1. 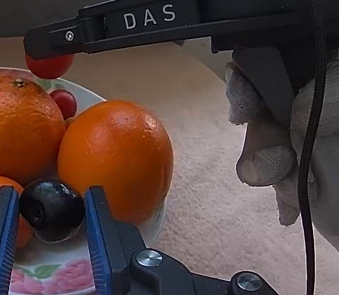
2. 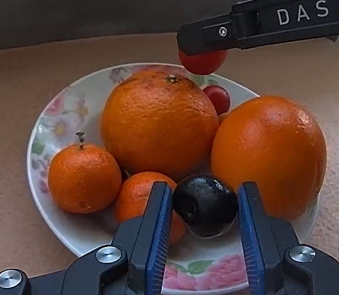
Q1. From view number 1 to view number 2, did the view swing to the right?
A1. no

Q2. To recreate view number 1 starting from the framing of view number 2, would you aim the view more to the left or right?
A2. right

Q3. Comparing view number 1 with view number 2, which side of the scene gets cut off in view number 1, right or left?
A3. left

